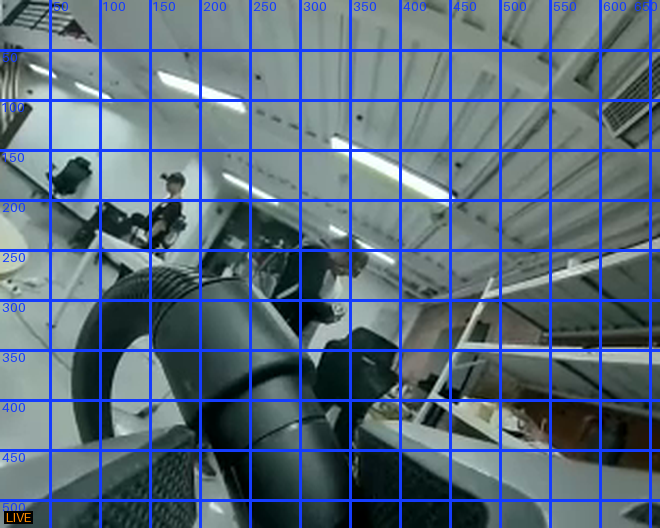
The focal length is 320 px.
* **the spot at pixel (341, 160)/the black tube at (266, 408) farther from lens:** spot at pixel (341, 160)
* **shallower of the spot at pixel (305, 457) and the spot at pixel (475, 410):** spot at pixel (305, 457)
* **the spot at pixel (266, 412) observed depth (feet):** 0.3
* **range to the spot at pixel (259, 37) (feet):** 8.4
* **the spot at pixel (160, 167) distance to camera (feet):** 15.5
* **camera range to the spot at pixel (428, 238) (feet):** 15.6
